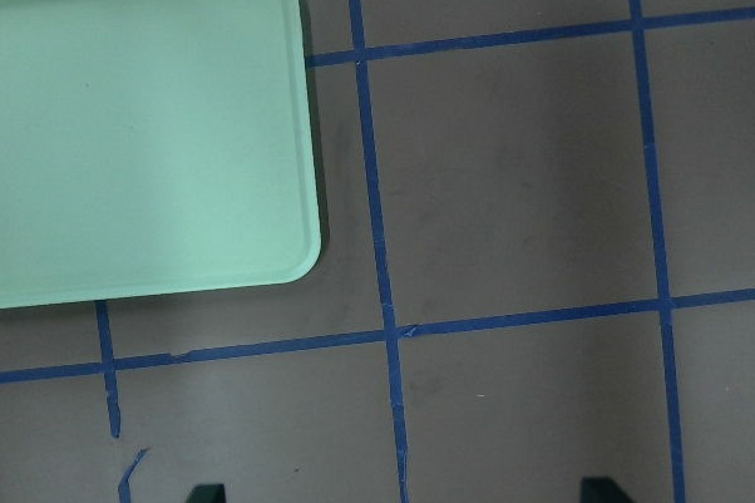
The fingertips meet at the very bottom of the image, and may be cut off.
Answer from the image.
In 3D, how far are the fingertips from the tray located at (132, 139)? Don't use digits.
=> seventeen inches
